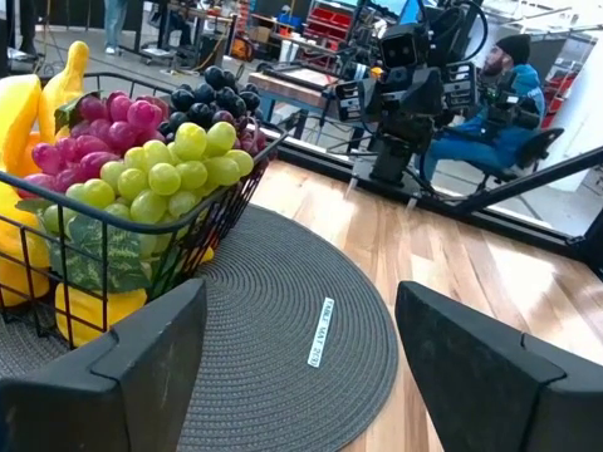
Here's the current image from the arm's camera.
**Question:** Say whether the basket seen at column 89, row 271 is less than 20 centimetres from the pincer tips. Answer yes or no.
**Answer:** Yes

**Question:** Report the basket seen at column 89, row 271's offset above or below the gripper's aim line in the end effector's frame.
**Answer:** Down: 4.6 centimetres

